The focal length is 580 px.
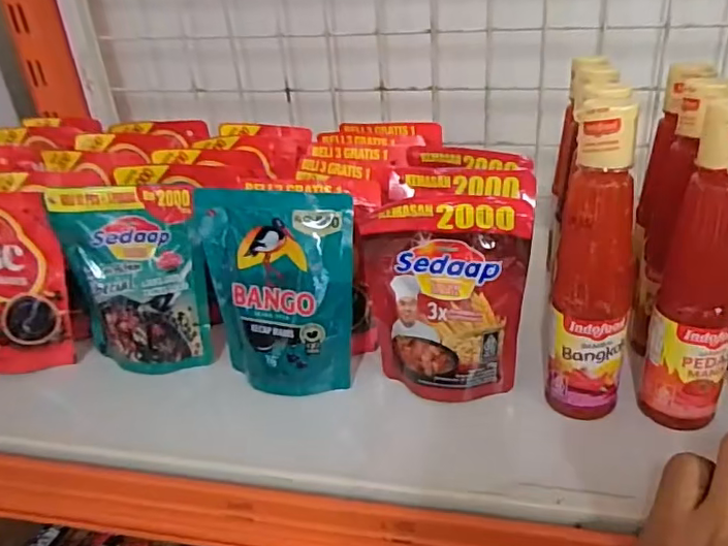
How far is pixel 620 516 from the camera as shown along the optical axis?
0.25 m

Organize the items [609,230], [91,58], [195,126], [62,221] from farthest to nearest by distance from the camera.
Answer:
[91,58]
[195,126]
[62,221]
[609,230]

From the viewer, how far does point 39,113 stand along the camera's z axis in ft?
2.16

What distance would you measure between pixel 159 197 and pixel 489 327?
0.682ft

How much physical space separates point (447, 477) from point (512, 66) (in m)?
0.41

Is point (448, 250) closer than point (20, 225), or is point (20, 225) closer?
point (448, 250)

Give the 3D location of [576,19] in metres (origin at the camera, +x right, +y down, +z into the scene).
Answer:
(0.198, -0.235, 0.524)

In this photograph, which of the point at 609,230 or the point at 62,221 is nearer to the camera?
the point at 609,230

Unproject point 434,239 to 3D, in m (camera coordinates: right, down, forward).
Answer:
(0.039, -0.018, 0.312)

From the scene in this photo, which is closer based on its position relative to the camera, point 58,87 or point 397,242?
point 397,242

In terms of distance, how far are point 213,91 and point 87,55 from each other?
0.12m

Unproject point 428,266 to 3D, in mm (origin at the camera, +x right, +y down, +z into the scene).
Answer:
(36, -3, 320)

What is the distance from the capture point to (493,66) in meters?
0.55

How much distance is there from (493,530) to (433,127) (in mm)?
325

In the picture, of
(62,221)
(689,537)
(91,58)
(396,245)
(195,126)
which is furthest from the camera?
(91,58)

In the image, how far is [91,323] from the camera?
15.76 inches

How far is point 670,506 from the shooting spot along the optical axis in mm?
224

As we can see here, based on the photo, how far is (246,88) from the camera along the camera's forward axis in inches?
25.41

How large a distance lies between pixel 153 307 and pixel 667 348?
0.30 metres

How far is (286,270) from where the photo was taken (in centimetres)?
33.1

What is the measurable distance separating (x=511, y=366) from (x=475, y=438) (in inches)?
1.89

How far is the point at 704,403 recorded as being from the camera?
0.28 meters

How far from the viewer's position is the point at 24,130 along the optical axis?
0.57 metres
